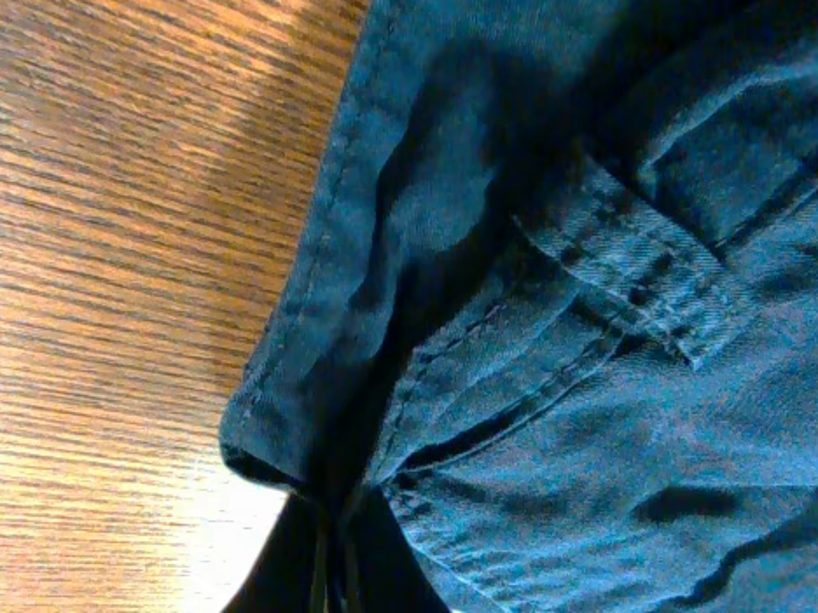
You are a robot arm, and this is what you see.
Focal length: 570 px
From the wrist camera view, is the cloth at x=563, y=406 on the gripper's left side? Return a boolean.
False
